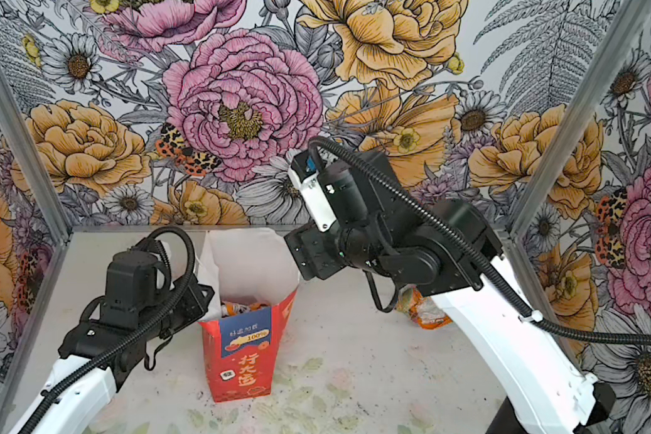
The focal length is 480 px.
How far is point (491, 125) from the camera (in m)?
1.056
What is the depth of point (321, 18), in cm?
88.6
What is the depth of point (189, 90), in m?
0.989
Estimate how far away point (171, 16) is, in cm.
88.1
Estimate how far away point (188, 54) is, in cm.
93.4
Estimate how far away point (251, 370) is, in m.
0.855
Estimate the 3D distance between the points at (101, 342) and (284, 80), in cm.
67.2
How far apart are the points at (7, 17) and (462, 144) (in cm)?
96.2
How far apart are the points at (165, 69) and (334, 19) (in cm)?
34.3
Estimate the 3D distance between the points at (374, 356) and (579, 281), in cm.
48.4
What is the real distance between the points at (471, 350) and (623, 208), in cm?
39.2
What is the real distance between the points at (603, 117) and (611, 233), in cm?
23.7
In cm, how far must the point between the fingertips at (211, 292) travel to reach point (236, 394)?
22.2
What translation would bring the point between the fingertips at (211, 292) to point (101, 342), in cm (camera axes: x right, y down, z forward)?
-9.8, 4.7, -24.5
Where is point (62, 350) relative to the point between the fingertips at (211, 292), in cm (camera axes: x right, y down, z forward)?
-13.9, 5.4, -25.6
